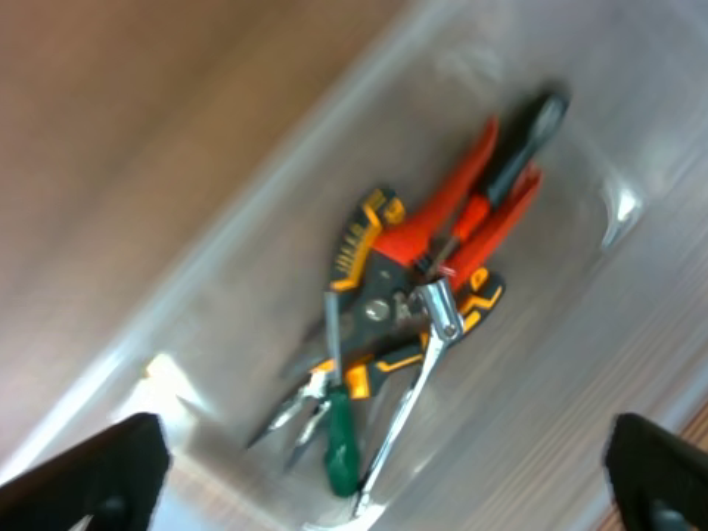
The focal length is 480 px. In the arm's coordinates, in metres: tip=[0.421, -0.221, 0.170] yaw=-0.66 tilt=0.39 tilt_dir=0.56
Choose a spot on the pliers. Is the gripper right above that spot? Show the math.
Pliers: at (387, 260)
Where the gripper would land: (347, 306)
Error right in the image: about 0.020 m
Error up in the image: about 0.023 m
Image right, in the arm's axes = (cos(yaw), sin(yaw)) = (cos(-0.66), sin(-0.66)) = (0.790, -0.613)
Image up, in the arm's axes = (-sin(yaw), cos(yaw)) = (0.613, 0.790)
Move = error right * image right + error up * image up = 0.020 * (0.790, -0.613) + 0.023 * (0.613, 0.790) = (0.030, 0.006) m
Goal = tip + move = (0.421, -0.221) + (0.030, 0.006) = (0.451, -0.215) m
Distance to move = sqrt(0.030^2 + 0.006^2) = 0.031 m
Lined up (within 0.02 m)? 0.031 >= 0.02, so no
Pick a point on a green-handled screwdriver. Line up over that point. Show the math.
Green-handled screwdriver: at (341, 456)
Where the gripper would land: (347, 306)
Error right in the image: about -0.003 m
Error up in the image: about -0.084 m
Image right, in the arm's axes = (cos(yaw), sin(yaw)) = (cos(-0.66), sin(-0.66)) = (0.790, -0.613)
Image up, in the arm's axes = (-sin(yaw), cos(yaw)) = (0.613, 0.790)
Move = error right * image right + error up * image up = -0.003 * (0.790, -0.613) + (-0.084) * (0.613, 0.790) = (-0.054, -0.065) m
Goal = tip + move = (0.421, -0.221) + (-0.054, -0.065) = (0.367, -0.286) m
Distance to move = sqrt((-0.054)^2 + (-0.065)^2) = 0.085 m
Already lined up (within 0.02 m)? 0.085 >= 0.02, so no
